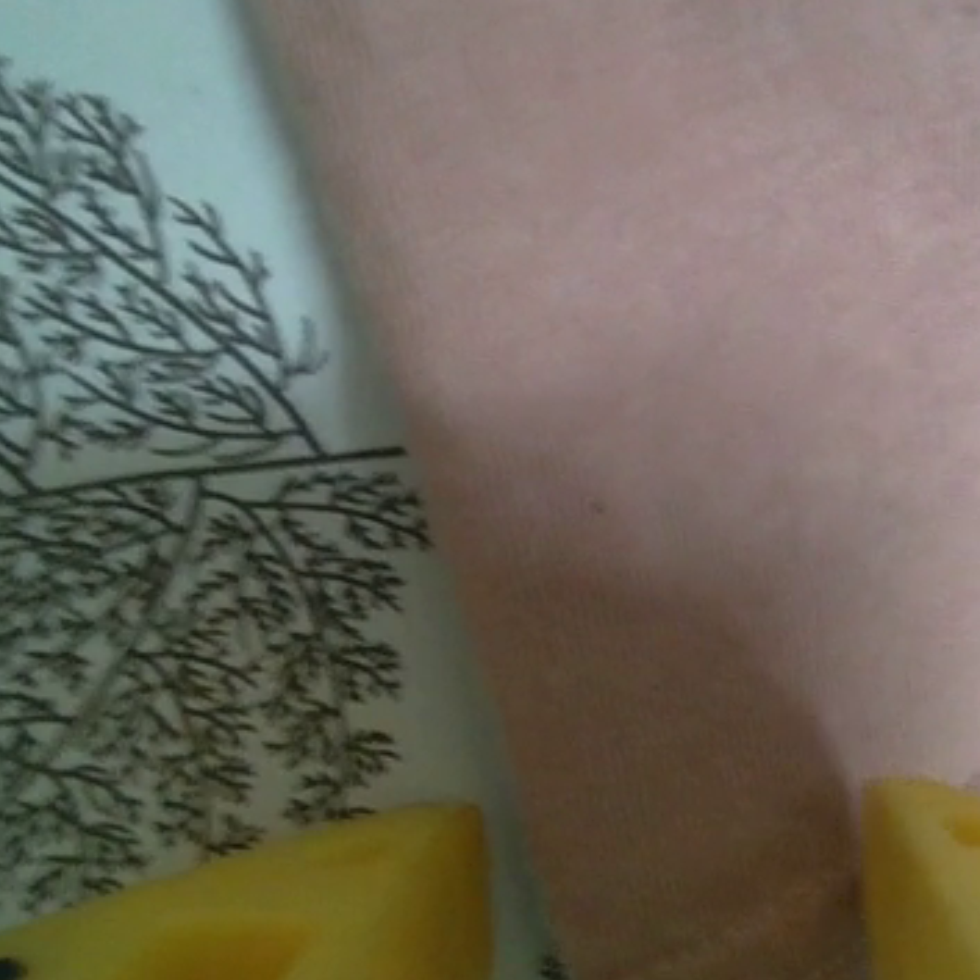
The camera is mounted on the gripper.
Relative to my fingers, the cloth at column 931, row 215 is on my right.
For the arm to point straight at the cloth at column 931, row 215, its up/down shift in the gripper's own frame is 47 millimetres up.
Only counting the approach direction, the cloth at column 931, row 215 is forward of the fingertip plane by 26 millimetres.
